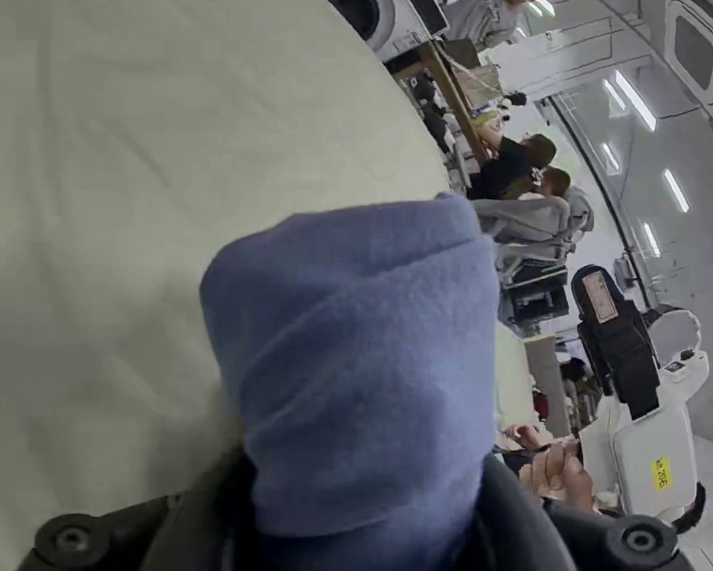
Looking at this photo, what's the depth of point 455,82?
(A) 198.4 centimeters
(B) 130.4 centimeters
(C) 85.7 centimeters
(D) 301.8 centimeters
B
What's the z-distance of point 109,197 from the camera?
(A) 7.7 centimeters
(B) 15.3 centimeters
B
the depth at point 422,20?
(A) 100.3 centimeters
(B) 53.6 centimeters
A
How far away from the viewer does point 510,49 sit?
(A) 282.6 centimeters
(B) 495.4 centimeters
B
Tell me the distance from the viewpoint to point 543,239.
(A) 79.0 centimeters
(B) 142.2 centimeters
B
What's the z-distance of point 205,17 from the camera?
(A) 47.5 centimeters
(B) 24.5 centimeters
B
